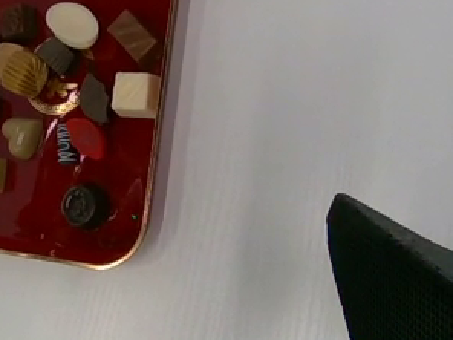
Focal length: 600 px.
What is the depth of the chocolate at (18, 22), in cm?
40.0
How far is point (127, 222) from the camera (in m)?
0.36
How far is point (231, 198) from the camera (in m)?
0.34
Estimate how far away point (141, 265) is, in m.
0.36
